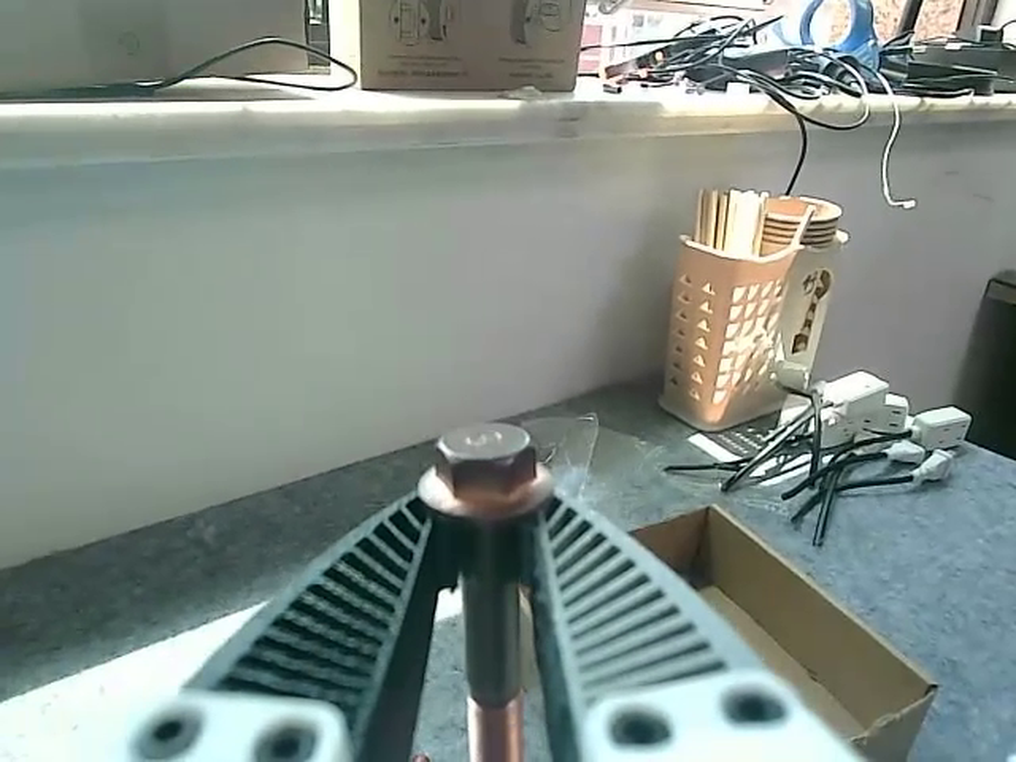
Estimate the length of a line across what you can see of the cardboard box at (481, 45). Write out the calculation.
Actual span ~ 19.4 cm
Opposite edges: (332, 45), (578, 45)
Apparent span = 578 - 332 = 246 px
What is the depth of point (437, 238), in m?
0.531
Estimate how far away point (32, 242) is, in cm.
38.9
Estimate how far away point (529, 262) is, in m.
0.589
